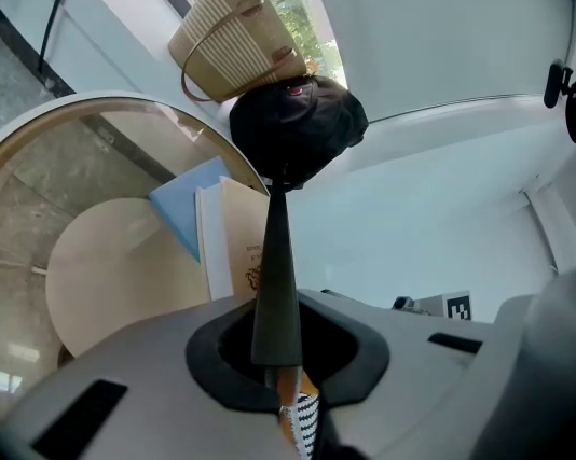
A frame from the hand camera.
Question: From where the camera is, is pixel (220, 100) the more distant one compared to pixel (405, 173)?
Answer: No

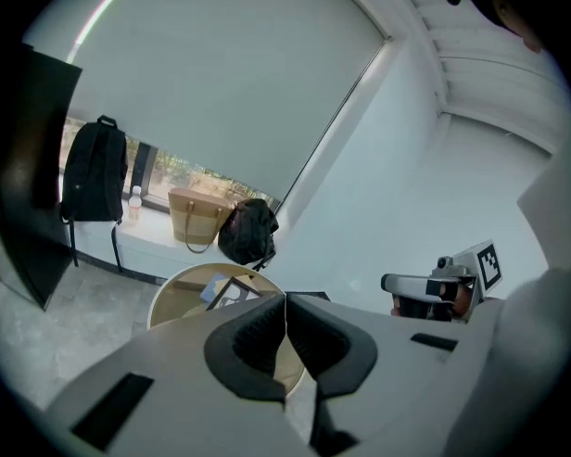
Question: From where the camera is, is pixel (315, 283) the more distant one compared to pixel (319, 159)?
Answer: Yes

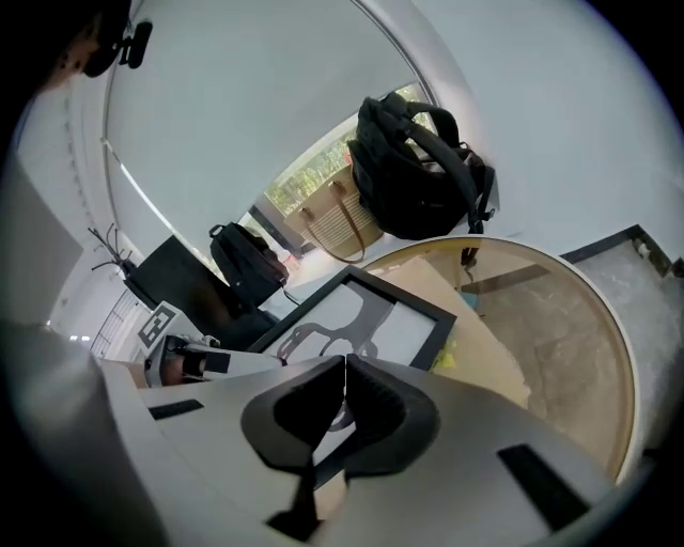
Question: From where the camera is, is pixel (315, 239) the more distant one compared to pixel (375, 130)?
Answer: Yes

